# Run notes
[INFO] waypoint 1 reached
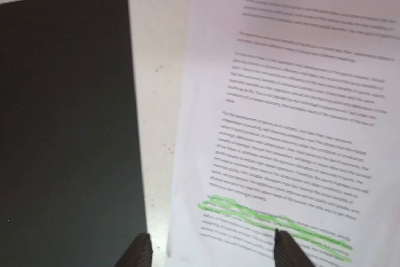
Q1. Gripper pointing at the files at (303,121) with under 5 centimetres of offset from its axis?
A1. no

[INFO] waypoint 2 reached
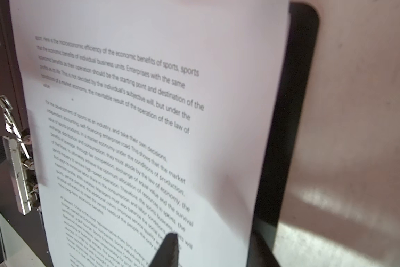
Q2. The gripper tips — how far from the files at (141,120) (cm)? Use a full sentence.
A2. Distance from the claw tips to the files at (141,120) is estimated at 6.7 centimetres.

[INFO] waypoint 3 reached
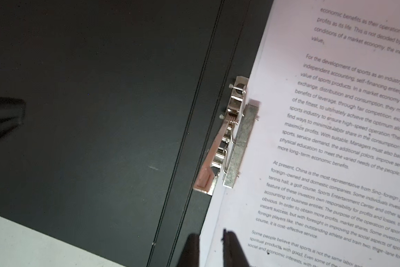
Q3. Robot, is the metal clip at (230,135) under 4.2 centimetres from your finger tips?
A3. no

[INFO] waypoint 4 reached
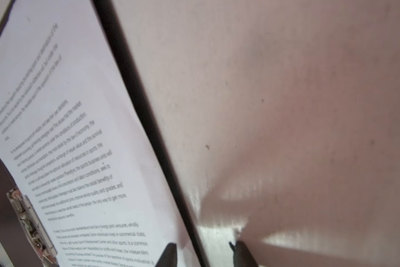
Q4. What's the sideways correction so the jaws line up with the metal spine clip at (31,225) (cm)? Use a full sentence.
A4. Compared with the fingertips, the metal spine clip at (31,225) sits off to the side by 21.7 centimetres left.

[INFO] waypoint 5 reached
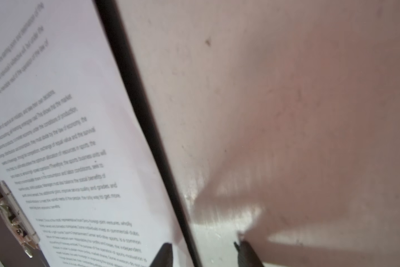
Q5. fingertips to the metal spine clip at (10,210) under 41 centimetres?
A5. yes

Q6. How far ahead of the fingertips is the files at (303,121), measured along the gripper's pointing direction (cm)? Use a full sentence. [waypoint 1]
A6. The forward distance from the fingertips along the gripper's axis to the files at (303,121) is 13.7 centimetres.

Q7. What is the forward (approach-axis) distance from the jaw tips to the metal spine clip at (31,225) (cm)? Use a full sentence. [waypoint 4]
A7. Looking down the gripper's axis, the fingertips are behind the metal spine clip at (31,225) by 11.1 centimetres.

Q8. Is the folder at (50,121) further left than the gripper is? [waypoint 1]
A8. yes

